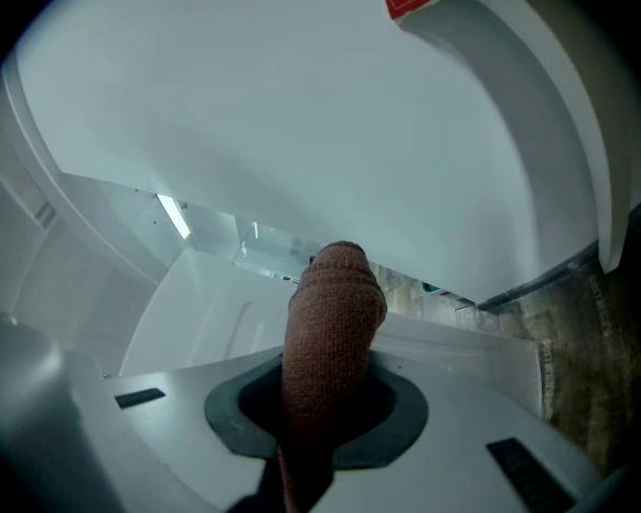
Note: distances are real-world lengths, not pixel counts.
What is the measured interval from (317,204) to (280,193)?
2.60 inches

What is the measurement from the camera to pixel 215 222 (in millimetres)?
3169

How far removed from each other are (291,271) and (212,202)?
3976 mm

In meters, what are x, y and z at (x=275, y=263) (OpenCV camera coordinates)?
(-1.174, 0.169, 4.235)

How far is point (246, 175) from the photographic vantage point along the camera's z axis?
256 millimetres

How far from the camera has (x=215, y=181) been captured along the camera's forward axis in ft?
0.902

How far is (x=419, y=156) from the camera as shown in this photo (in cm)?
17.3

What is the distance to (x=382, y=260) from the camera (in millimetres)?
370

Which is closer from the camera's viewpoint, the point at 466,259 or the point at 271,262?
the point at 466,259

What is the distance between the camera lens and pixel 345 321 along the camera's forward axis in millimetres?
68

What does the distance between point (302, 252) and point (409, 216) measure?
11.884ft

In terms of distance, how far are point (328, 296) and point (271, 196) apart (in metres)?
0.264

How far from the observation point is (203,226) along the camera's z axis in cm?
301.0

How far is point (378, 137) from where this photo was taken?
0.170 meters

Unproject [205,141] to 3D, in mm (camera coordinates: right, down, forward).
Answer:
(-182, -186, 207)

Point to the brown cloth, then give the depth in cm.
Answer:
(335, 310), 6.9 cm

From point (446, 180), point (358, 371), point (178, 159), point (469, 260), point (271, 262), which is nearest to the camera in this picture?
point (358, 371)

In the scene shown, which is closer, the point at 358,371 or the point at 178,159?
the point at 358,371
